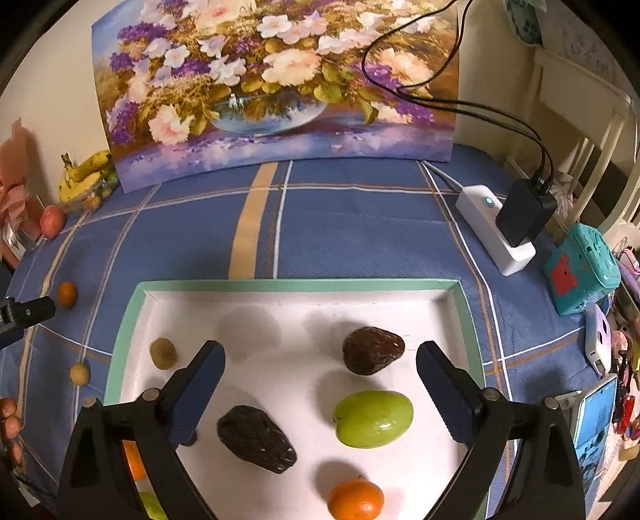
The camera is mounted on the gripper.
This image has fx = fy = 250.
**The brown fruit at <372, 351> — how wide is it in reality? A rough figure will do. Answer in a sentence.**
A grasp on the brown fruit at <372, 351> requires a jaw opening of about 41mm.

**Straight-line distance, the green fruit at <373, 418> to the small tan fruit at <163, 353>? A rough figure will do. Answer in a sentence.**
Measured point to point, the green fruit at <373, 418> and the small tan fruit at <163, 353> are 164mm apart.

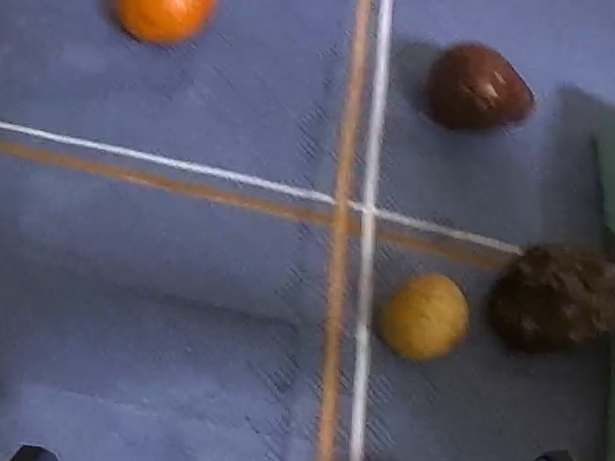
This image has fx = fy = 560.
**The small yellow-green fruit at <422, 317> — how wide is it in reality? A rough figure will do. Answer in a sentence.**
A grasp on the small yellow-green fruit at <422, 317> requires a jaw opening of about 28mm.

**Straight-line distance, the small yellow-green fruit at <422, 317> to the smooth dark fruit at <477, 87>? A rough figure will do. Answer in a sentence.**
Measured point to point, the small yellow-green fruit at <422, 317> and the smooth dark fruit at <477, 87> are 87mm apart.

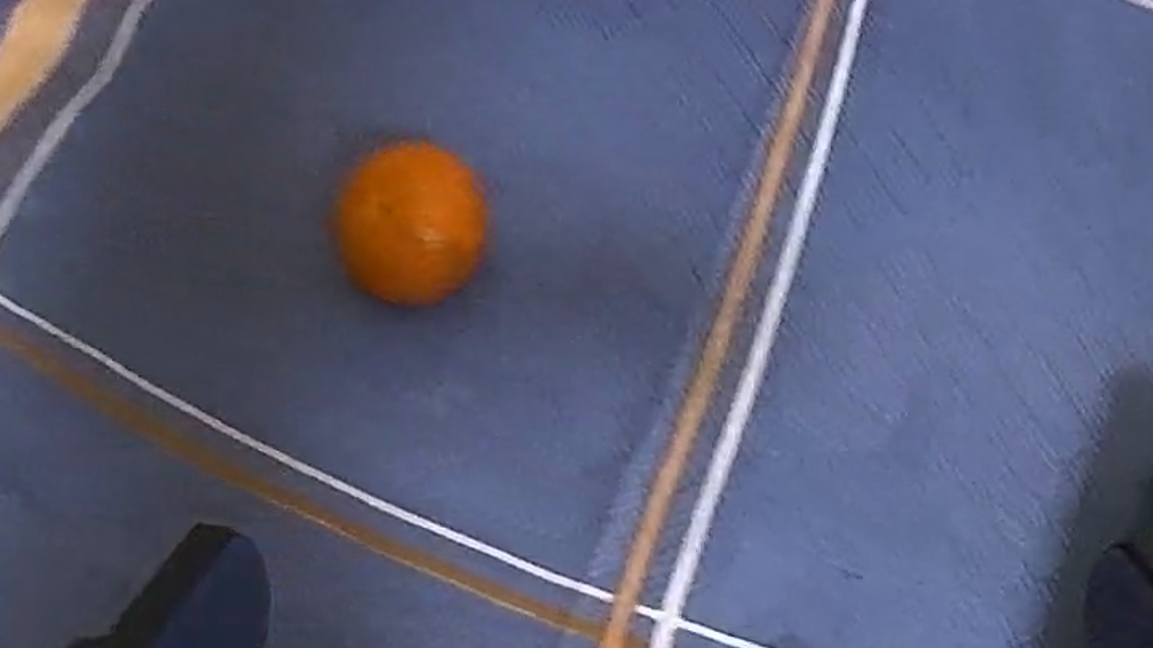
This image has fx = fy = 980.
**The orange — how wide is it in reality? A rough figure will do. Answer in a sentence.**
A grasp on the orange requires a jaw opening of about 36mm.

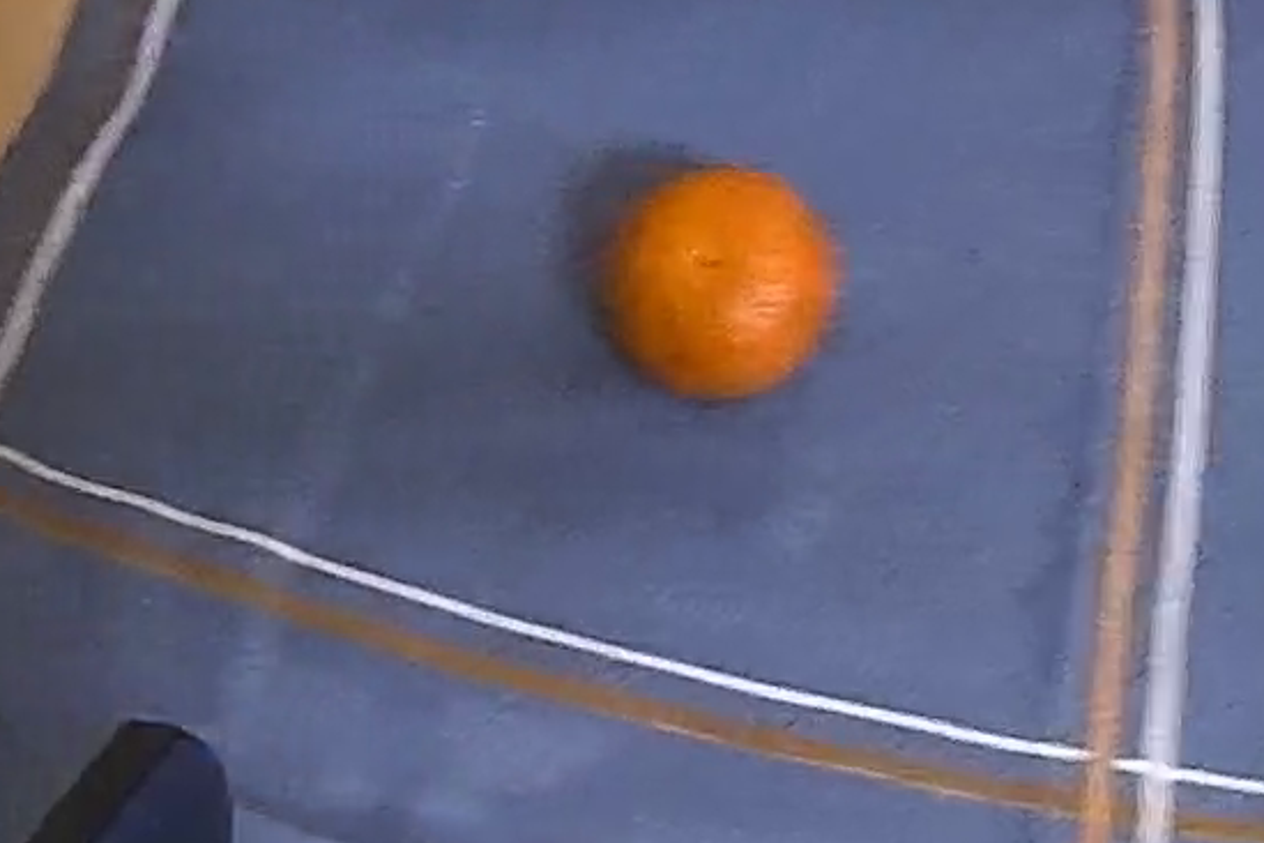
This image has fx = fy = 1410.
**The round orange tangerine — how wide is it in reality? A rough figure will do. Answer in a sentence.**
A grasp on the round orange tangerine requires a jaw opening of about 38mm.

